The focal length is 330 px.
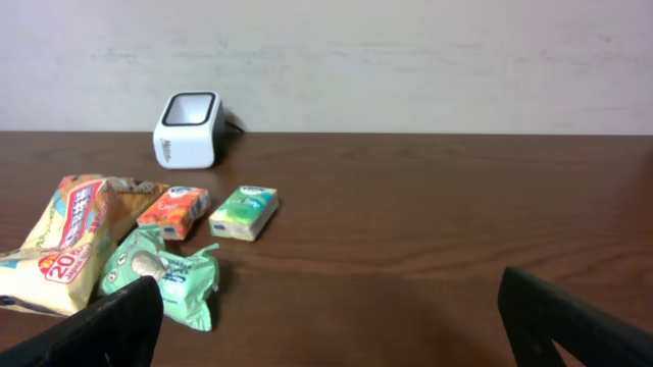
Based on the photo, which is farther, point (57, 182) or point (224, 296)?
point (57, 182)

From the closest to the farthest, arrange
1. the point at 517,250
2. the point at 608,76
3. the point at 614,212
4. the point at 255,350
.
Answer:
the point at 255,350 < the point at 517,250 < the point at 614,212 < the point at 608,76

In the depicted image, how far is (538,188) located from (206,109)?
48.7cm

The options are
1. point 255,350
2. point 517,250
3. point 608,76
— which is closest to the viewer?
point 255,350

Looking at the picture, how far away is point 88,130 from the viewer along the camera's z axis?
0.65m

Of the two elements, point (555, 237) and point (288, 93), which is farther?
point (288, 93)

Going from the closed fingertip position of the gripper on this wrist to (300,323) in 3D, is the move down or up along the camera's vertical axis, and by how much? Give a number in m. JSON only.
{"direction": "down", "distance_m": 0.082}

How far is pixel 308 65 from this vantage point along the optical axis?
55.8 cm

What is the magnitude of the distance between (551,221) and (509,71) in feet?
0.94

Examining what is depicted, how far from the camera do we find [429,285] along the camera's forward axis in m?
0.30

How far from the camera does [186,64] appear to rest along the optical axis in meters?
0.57

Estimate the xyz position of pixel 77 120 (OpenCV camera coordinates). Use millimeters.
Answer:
(-478, -119, 636)

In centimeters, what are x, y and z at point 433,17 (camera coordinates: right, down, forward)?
(17.0, -25.5, 51.0)

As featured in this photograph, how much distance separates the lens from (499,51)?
0.53m

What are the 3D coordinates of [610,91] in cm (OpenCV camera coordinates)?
(48.4, -15.3, 55.3)

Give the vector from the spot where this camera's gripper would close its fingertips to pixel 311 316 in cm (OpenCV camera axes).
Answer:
(-1.0, 7.8, 18.3)

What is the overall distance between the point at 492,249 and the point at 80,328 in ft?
1.17

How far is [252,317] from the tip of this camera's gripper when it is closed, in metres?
0.21

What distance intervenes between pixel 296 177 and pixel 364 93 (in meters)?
0.21

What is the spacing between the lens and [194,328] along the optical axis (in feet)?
0.88

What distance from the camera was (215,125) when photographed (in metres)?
0.50

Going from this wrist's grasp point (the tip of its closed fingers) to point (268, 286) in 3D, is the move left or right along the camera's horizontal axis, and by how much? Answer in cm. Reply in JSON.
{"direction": "left", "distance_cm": 5.0}

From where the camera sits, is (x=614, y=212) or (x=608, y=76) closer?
(x=614, y=212)

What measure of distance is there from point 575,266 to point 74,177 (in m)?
0.54

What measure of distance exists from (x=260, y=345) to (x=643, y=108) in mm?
719

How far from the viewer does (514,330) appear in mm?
88

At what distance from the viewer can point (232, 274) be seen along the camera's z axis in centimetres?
31.9
